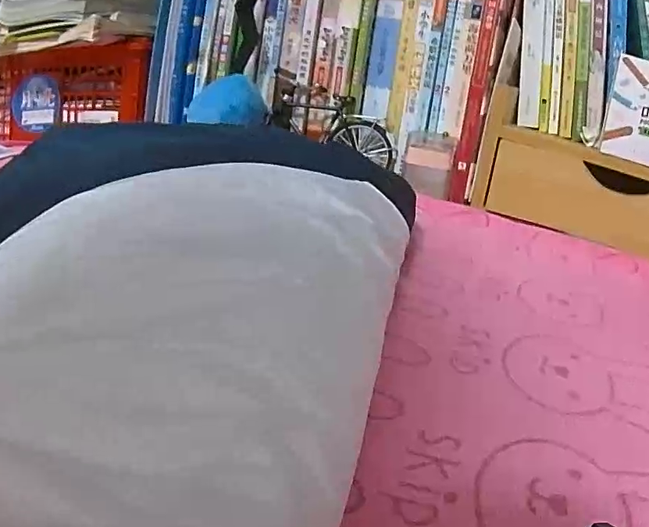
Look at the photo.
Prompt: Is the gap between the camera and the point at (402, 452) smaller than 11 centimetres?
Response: nope

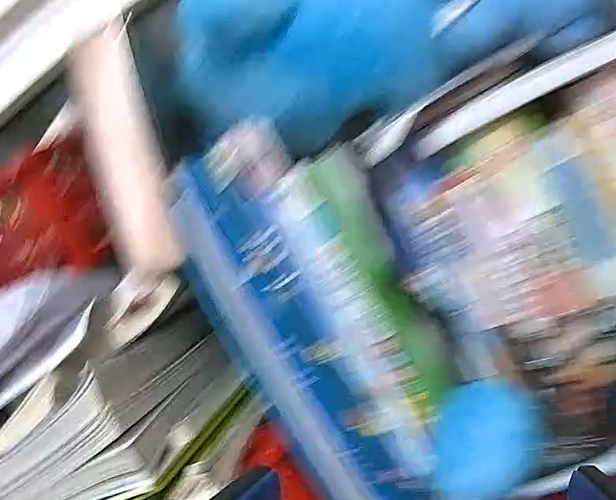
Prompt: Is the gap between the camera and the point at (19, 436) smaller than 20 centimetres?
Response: nope

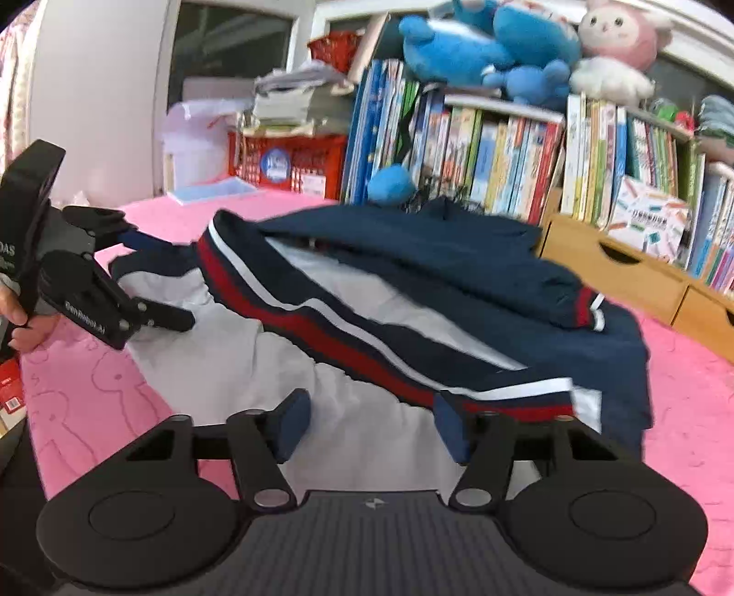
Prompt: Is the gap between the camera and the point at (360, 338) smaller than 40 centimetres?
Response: yep

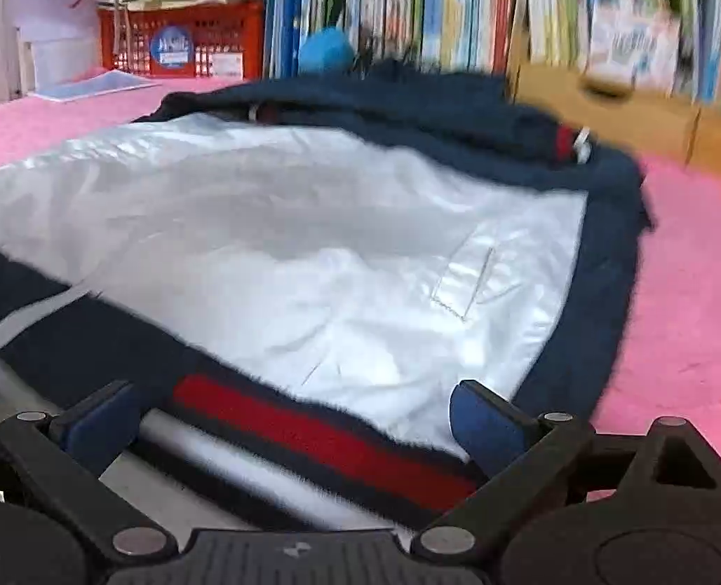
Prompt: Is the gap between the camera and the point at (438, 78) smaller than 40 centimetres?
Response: nope

